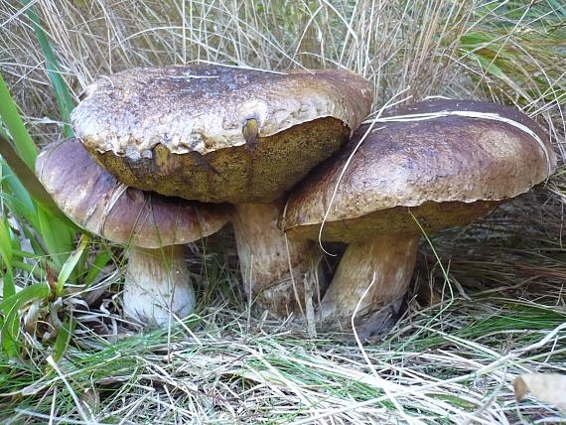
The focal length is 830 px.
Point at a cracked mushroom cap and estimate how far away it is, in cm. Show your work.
Pixel: (217, 127)
Endpoints: (77, 133), (360, 121)
Apparent size = √((360 - 77)² + (133 - 121)²) = 283 px
Physical size ≈ 16.2 cm
Depth = focal length · physical size / apparent size = 830 · 16.2 / 283 = 47.5 cm
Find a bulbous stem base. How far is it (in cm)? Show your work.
Pixel: (370, 283)
Endpoints: (339, 326), (406, 235)
Apparent size = √((406 - 339)² + (326 - 235)²) = 113 px
Physical size ≈ 7.8 cm
Depth = focal length · physical size / apparent size = 830 · 7.8 / 113 = 57.3 cm
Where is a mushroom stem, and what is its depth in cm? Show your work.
Pixel: (271, 259)
Endpoints: (251, 204), (290, 312)
Apparent size = √((290 - 251)² + (312 - 204)²) = 115 px
Physical size ≈ 8.1 cm
Depth = focal length · physical size / apparent size = 830 · 8.1 / 115 = 58.5 cm
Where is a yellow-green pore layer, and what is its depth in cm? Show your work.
Pixel: (230, 165)
Endpoints: (111, 173), (346, 141)
Apparent size = √((346 - 111)² + (173 - 141)²) = 237 px
Physical size ≈ 13.8 cm
Depth = focal length · physical size / apparent size = 830 · 13.8 / 237 = 48.3 cm
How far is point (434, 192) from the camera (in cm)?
46.0
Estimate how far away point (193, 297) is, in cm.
59.7
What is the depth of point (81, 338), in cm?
54.2
